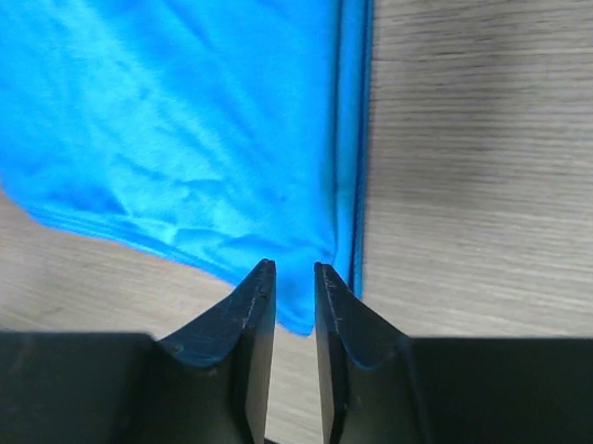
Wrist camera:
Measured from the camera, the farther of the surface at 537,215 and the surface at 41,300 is the surface at 41,300.
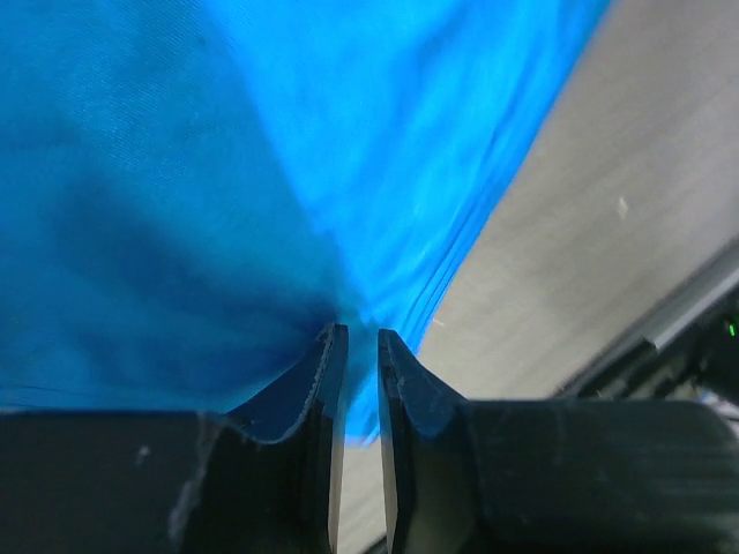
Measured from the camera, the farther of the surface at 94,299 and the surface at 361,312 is the surface at 361,312.
